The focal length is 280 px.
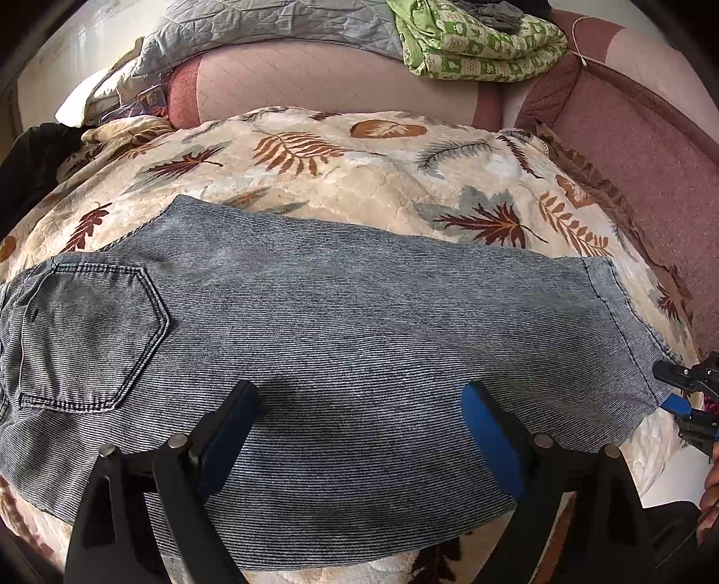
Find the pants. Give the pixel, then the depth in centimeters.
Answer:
(341,341), 13.8 centimeters

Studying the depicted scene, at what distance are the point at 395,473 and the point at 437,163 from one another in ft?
1.139

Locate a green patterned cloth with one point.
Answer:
(476,45)

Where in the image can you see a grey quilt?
(269, 27)

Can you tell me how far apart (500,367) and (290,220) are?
0.163 meters

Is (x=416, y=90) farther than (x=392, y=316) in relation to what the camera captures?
Yes

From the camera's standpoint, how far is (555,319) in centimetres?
17.1

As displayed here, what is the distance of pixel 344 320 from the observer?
146mm

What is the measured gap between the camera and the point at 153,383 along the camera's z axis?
4.36 inches

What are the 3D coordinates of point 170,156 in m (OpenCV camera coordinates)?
(-0.283, -0.231, 0.297)

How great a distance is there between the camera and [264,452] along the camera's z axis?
0.331ft

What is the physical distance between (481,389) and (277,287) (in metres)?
0.119

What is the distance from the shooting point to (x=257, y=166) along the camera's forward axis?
0.272m

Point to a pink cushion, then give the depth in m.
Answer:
(332, 85), 0.426 m

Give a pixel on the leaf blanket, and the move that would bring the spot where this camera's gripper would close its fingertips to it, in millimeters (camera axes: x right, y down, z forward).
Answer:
[359,179], offset (2, -154, 103)

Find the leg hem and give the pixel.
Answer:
(624, 332)

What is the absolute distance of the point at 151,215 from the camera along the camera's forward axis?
209 mm

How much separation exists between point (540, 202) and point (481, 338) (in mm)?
284

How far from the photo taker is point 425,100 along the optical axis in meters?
0.465

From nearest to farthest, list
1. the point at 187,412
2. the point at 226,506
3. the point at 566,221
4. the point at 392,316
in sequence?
the point at 226,506 < the point at 187,412 < the point at 392,316 < the point at 566,221

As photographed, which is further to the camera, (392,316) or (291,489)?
(392,316)

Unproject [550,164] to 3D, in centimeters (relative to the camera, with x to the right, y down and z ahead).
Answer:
(42.4, -32.1, 43.8)

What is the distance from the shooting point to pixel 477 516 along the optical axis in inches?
3.51
